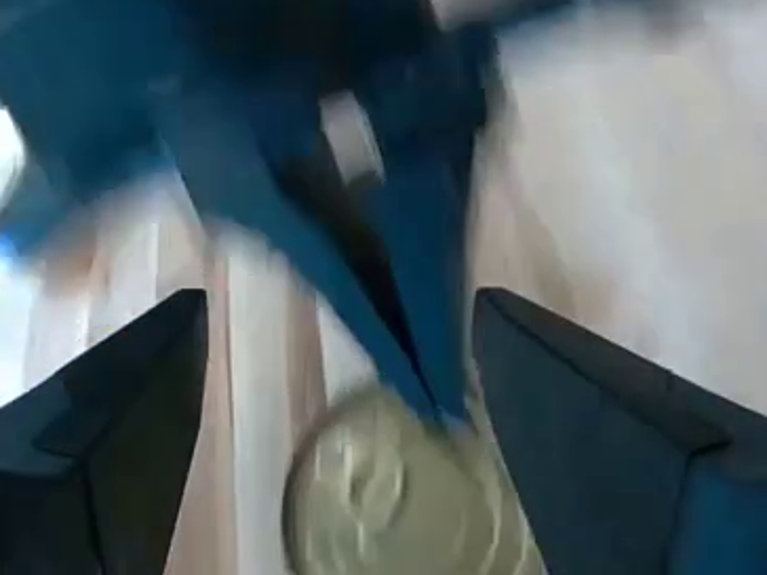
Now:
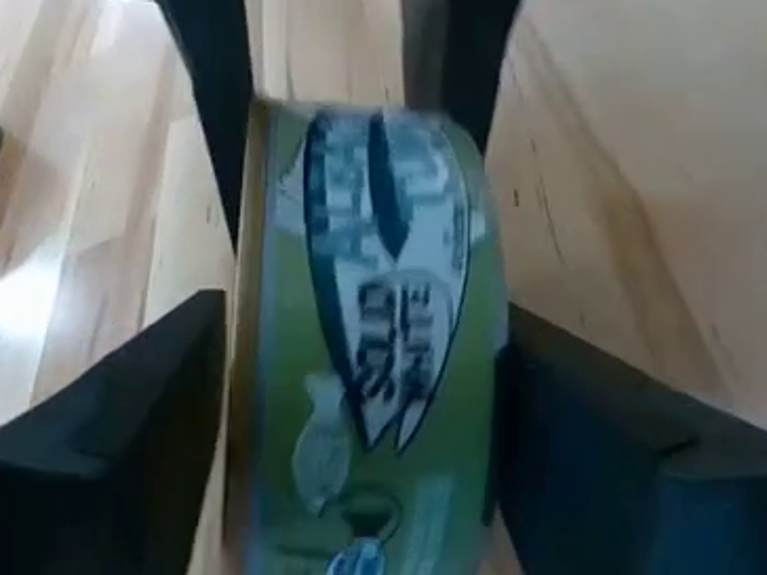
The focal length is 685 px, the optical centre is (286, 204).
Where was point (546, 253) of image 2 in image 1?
hidden
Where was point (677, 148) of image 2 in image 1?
[585, 250]
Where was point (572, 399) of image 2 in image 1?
on the gripper
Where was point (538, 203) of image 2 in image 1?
[498, 281]
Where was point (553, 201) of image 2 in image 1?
[507, 280]
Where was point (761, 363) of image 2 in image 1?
hidden
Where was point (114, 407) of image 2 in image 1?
on the gripper
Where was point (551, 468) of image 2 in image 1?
on the gripper
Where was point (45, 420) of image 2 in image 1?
on the gripper
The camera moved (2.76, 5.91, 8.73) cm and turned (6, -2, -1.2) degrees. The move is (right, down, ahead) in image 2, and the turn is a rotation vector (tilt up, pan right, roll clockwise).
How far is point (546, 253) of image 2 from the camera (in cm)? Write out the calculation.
Same point in image 1: hidden, so can't triangulate
Depth by eye ~ 16.0 cm
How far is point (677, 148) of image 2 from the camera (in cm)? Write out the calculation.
Same point in image 1: (585, 250)
Lens distortion: small
Without the rotation = (585, 250) rotated by (-6, 2, 1.2) degrees = (616, 331)
Shift in y = 331 - 148 = 183 px
Pixels from centre = 331 - 204 = 127 px
Depth = (focal length * move down - pixels from centre * move ahead) / shift = (685 * 5.91 - 127 * 8.73) / 183 = (4048.35 - 1108.71) / 183 = 2939.64 / 183 = 16.1 cm
